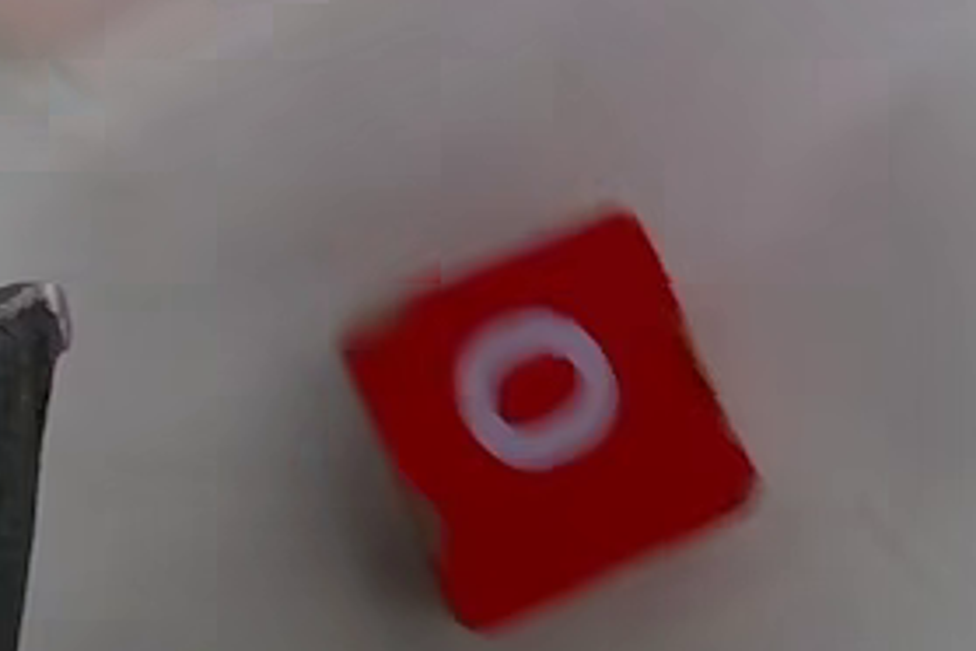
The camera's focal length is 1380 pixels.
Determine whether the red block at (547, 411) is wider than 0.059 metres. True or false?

False.

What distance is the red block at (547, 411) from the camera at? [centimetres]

Somewhere near 11.7 centimetres.

